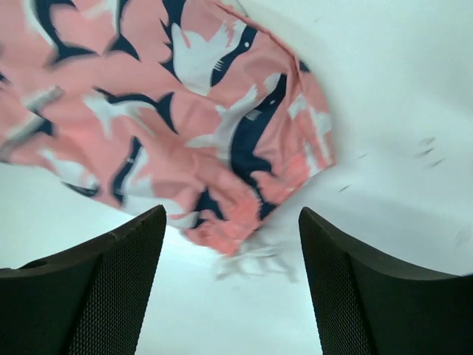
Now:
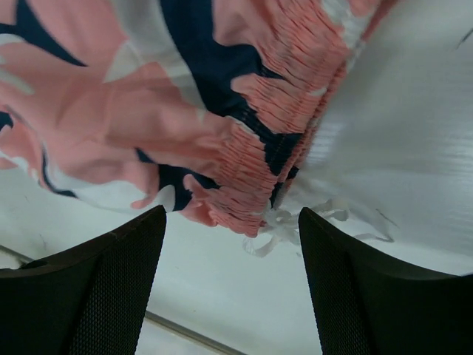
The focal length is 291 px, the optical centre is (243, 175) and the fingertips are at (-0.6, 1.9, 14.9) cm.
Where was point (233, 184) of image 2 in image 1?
[236, 220]
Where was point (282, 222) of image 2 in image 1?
[248, 252]
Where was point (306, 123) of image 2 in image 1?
[280, 201]
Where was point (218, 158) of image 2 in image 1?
[235, 204]
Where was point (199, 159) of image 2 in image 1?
[226, 201]
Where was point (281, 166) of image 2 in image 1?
[264, 216]
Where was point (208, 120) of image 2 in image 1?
[241, 184]
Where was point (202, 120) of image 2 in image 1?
[238, 183]
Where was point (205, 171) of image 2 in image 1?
[226, 209]
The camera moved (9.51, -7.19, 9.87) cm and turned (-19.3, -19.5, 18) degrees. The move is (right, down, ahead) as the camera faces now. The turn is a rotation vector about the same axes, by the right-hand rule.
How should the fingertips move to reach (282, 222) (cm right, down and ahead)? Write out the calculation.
In image 1: (248, 252)
Lens distortion: small
Corrected for the turn = (248, 252) rotated by (19.3, 19.5, -18) degrees = (359, 133)
Disparity in y = 133 - 222 = -89 px
Pixels from centre = 133 - 175 = -42 px
Depth = (focal length * move down - pixels from centre * move ahead) / disparity = (291 * (-7.19) - (-42) * 9.87) / (-89) = (-2092.29 - (-414.54)) / (-89) = -1677.75 / (-89) = 18.9 cm
Right of the camera = (x - centre x) * depth / focal length = (282 - 243) * 18.9 / 291 = 2.5 cm
Down from the camera = (y - centre y) * depth / focal length = (222 - 175) * 18.9 / 291 = 3.1 cm
From the fingertips = (right, down, depth) - fingertips = (2.5, 3.1, 18.9) - (-0.6, 1.9, 14.9) = (3.1, 1.2, 4.0) cm
Between the fingers? no
